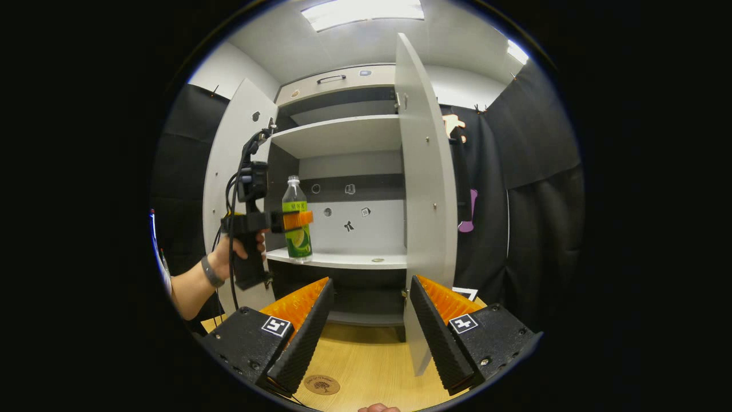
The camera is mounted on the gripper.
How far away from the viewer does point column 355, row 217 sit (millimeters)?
Looks like 765 millimeters.
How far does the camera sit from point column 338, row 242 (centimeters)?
78.6 centimeters from the camera.
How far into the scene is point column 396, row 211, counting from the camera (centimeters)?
It's about 73.2 centimeters away.
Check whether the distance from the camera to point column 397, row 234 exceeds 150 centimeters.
no
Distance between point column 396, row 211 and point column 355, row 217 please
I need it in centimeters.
Around 18.2 centimeters.
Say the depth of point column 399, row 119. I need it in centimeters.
Estimated at 42.1 centimeters.
